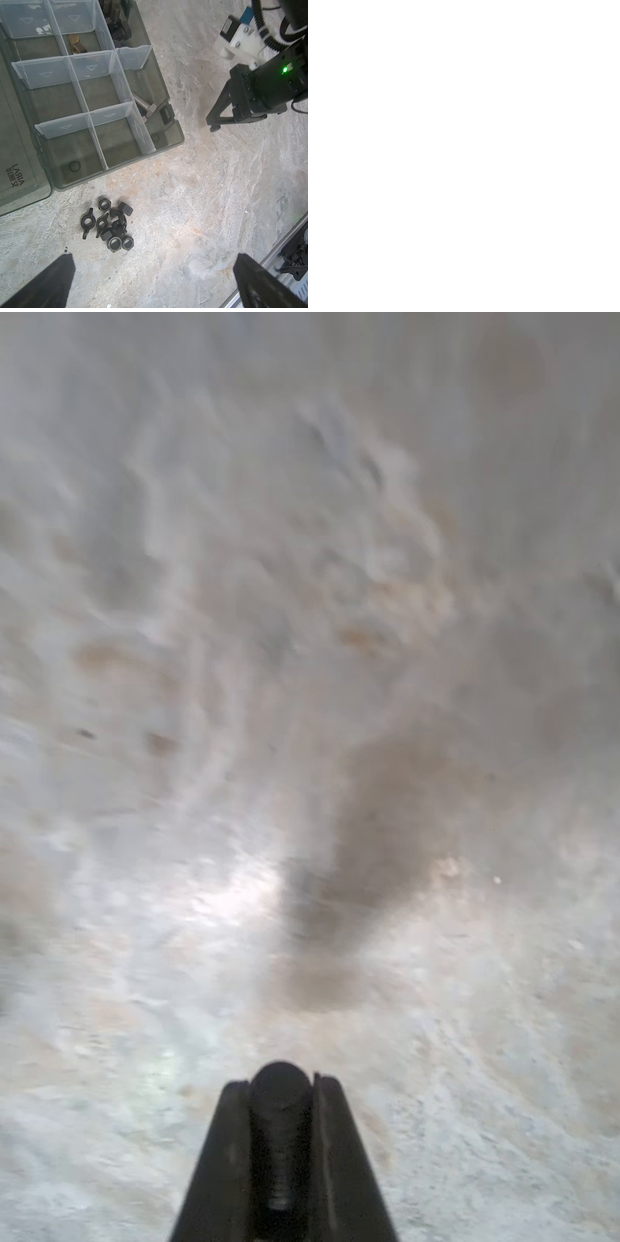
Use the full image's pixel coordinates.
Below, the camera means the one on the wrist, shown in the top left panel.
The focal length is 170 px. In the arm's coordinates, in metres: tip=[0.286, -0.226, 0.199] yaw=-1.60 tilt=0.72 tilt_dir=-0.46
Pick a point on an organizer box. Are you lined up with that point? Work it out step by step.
Organizer box: pixel (49, 104)
Going straight down, the gripper lands at: (110, 218)
Gap right in the picture ≈ -0.097 m
Gap up in the picture ≈ 0.159 m
Picture right, in the arm's axes = (cos(yaw), sin(yaw)) = (cos(-1.60), sin(-1.60)) = (-0.029, -1.000)
Picture up, in the arm's axes = (-sin(yaw), cos(yaw)) = (1.000, -0.029)
Move = gap right * picture right + gap up * picture up = -0.097 * (-0.029, -1.000) + 0.159 * (1.000, -0.029) = (0.162, 0.092) m
New position = tip + move = (0.286, -0.226) + (0.162, 0.092) = (0.448, -0.134) m
Length of the move = sqrt(0.162^2 + 0.092^2) = 0.186 m
Lined up (within 0.02 m)? 0.186 >= 0.02, so no
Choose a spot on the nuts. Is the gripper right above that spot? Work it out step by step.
Nuts: pixel (106, 235)
Going straight down, the gripper lands at: (110, 218)
Gap right in the picture ≈ -0.006 m
Gap up in the picture ≈ -0.020 m
Picture right, in the arm's axes = (cos(yaw), sin(yaw)) = (cos(-1.60), sin(-1.60)) = (-0.029, -1.000)
Picture up, in the arm's axes = (-sin(yaw), cos(yaw)) = (1.000, -0.029)
Move = gap right * picture right + gap up * picture up = -0.006 * (-0.029, -1.000) + (-0.020) * (1.000, -0.029) = (-0.020, 0.007) m
New position = tip + move = (0.286, -0.226) + (-0.020, 0.007) = (0.266, -0.219) m
Length of the move = sqrt((-0.020)^2 + 0.007^2) = 0.021 m
Lined up (within 0.02 m)? 0.021 >= 0.02, so no
